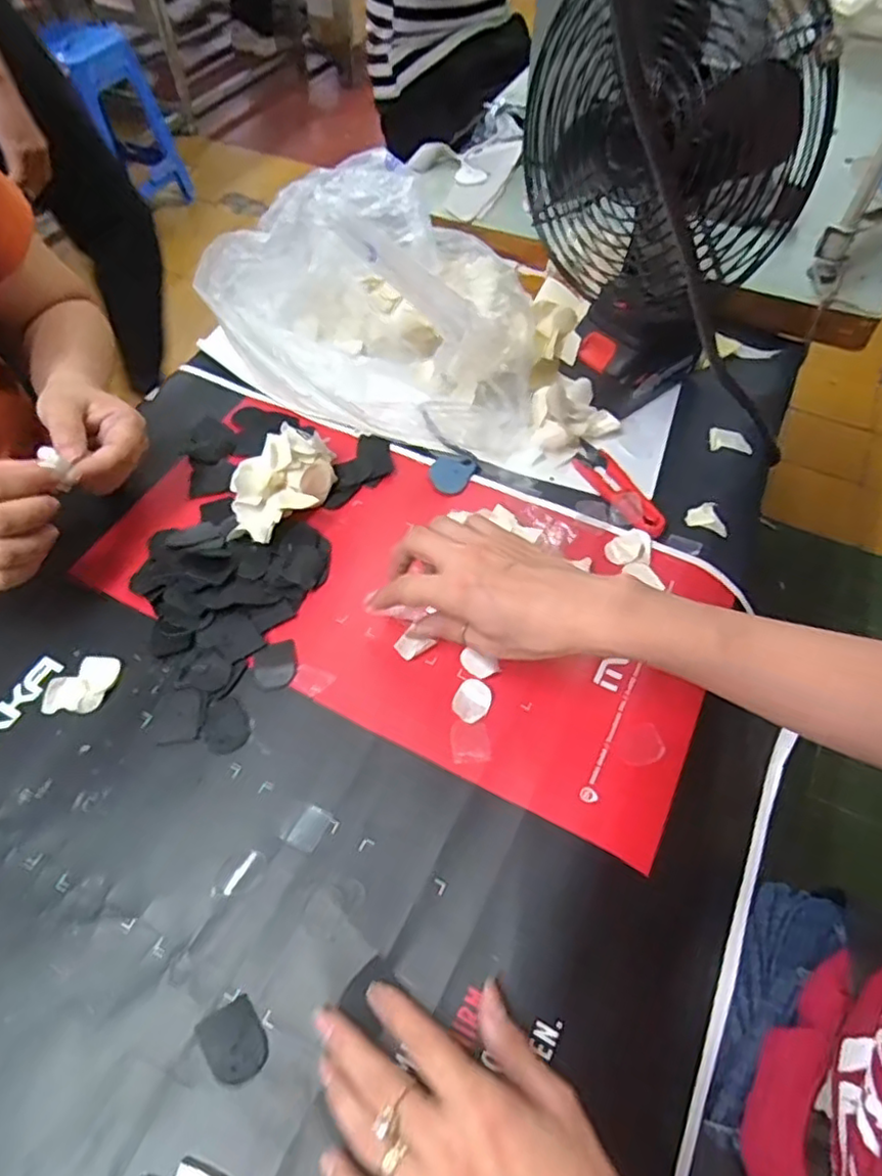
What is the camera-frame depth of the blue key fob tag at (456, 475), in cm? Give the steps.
Edges: (428, 470), (477, 470)
Real size across the line of sight ≈ 4.0 cm
Size in pixels = 477 − 428 = 49 px
Focal length ≈ 660 px
Distance from the camera = focal length × real size ÷ size in pixels = 660 × 4.0 ÷ 49 = 53.9 cm
